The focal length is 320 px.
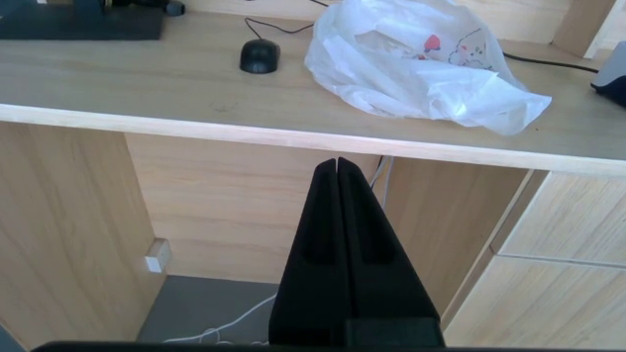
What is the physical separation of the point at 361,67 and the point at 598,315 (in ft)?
1.614

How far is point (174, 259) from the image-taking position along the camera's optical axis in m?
1.144

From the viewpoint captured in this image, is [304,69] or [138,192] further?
[138,192]

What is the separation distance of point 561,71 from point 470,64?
19.3 cm

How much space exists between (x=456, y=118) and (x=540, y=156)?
0.103 meters

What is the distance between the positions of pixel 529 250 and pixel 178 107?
0.440 meters

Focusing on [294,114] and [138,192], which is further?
[138,192]

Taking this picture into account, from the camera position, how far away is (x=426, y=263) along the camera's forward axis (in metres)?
0.590

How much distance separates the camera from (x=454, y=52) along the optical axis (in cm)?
49.2

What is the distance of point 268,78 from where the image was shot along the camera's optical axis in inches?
16.44

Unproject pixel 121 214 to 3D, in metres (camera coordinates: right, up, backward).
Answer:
(-0.514, -0.103, -0.865)

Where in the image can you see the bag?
(413,57)

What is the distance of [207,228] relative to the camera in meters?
1.050

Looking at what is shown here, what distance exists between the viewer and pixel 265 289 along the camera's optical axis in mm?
1172

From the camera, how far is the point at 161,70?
416 millimetres

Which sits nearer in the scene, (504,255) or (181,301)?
(504,255)

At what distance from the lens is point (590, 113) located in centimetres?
40.0

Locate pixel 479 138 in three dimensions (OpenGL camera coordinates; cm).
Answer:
(16.4, 3.6, -33.0)
